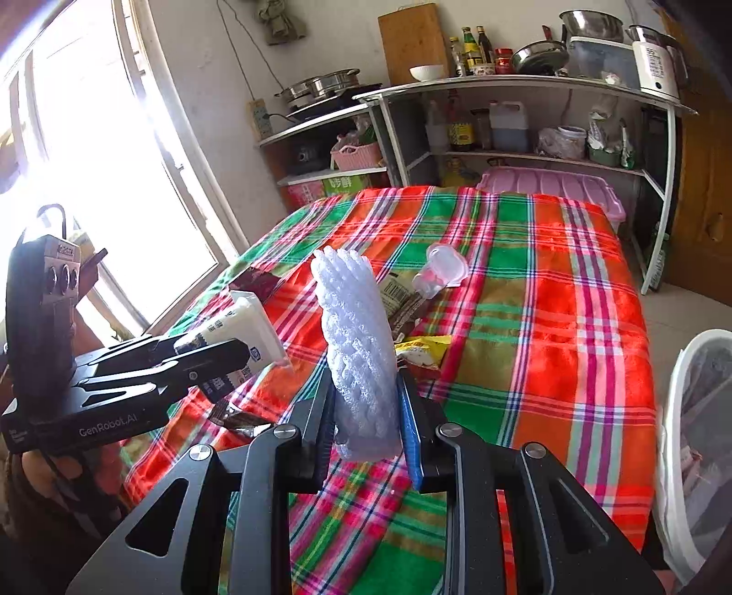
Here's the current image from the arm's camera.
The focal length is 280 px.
Q: Quick one: depth of the spot at pixel (271, 170)?
A: Around 129 centimetres
Q: Please report the distance between the lens and the spot at pixel (314, 167).
A: Around 123 centimetres
Q: Tell me how far it is between the spot at pixel (444, 120) and the spot at pixel (314, 167).
A: Around 64 centimetres
Q: So how far away from us is the spot at pixel (206, 505) in this picture?
A: Around 5 centimetres
